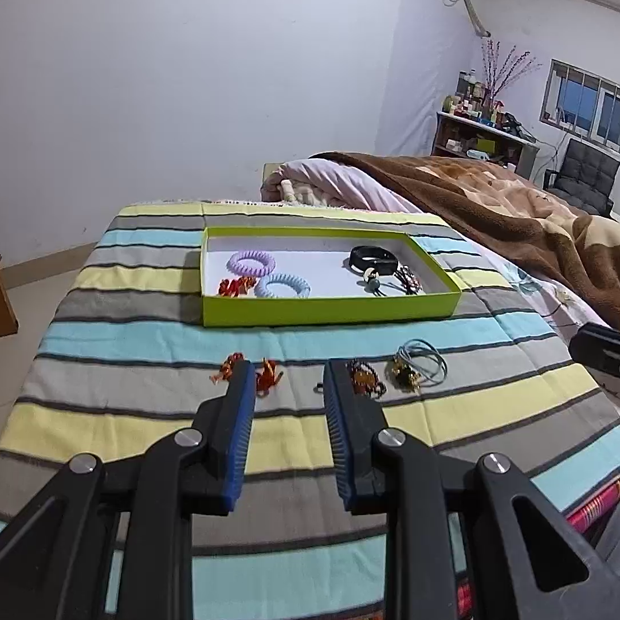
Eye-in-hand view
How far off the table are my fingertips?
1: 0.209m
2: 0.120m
2
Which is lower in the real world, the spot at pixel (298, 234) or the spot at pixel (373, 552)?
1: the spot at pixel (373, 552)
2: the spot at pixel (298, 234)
1
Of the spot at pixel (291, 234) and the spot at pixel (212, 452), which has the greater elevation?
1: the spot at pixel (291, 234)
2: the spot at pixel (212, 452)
2
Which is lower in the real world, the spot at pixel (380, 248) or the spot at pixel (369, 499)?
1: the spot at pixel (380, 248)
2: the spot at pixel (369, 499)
1
